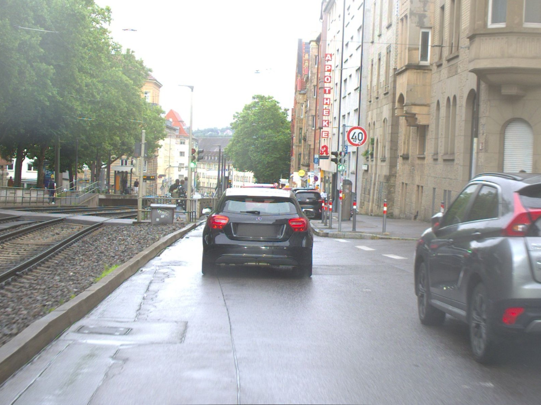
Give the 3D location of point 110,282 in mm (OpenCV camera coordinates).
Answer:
(-2099, 1047, 15167)

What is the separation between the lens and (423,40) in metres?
43.1

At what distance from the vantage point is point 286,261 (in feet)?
57.8

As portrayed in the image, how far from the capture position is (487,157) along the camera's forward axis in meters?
33.4

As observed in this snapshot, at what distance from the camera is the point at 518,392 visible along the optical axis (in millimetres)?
8872

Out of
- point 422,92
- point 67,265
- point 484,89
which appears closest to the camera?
point 67,265

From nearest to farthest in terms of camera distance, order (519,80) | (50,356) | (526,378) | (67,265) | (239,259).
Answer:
1. (526,378)
2. (50,356)
3. (239,259)
4. (67,265)
5. (519,80)

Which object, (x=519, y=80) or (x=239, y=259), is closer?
(x=239, y=259)

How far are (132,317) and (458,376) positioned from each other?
15.0 ft

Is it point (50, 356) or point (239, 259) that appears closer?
point (50, 356)

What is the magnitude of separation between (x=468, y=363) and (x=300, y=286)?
7820mm

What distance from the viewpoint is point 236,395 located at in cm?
824

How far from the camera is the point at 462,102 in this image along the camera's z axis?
3831 centimetres

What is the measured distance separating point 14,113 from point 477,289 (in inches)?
2858

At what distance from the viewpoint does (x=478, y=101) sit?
117 ft

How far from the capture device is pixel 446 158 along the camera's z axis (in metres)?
41.2

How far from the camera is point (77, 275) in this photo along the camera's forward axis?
17679 millimetres

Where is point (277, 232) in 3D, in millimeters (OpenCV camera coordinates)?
(108, 450, 17637)

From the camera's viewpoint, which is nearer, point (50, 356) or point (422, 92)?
point (50, 356)

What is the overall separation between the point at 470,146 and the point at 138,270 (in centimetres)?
2068

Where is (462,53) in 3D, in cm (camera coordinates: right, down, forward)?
(649, -501, 3926)

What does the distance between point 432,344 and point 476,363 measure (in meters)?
1.52

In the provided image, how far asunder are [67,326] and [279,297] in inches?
187
